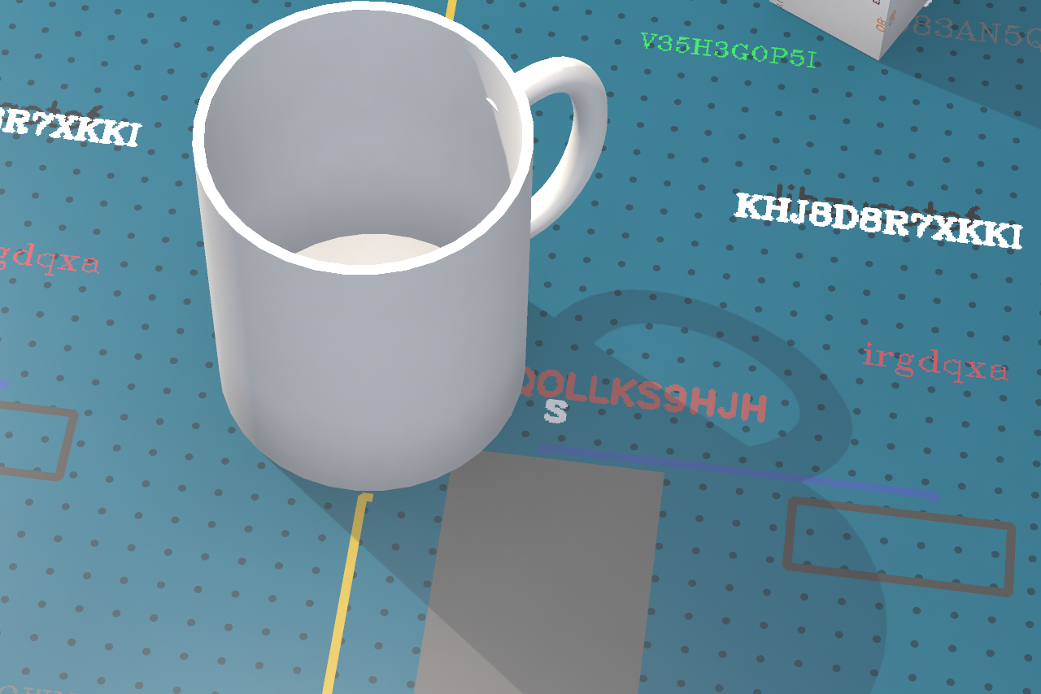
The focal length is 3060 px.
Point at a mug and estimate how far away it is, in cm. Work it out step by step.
Pixel: (375, 185)
Edges: (287, 469), (437, 14)
Size in the image = sqrt((437 - 287)^2 + (469 - 14)^2) = 479 px
Physical size: about 14.1 cm
Distance from the camera = focal length * physical size / size in the image = 3060 * 14.1 / 479 = 90.1 cm
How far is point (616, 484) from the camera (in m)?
0.883
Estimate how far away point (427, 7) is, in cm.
97.8
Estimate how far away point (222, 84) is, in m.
0.822
